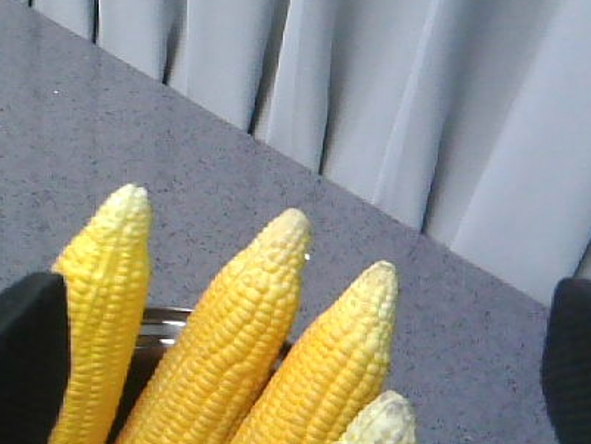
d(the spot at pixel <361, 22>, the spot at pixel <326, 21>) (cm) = 3.1
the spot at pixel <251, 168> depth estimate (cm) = 71.6
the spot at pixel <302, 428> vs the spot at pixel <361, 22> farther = spot at pixel <361, 22>
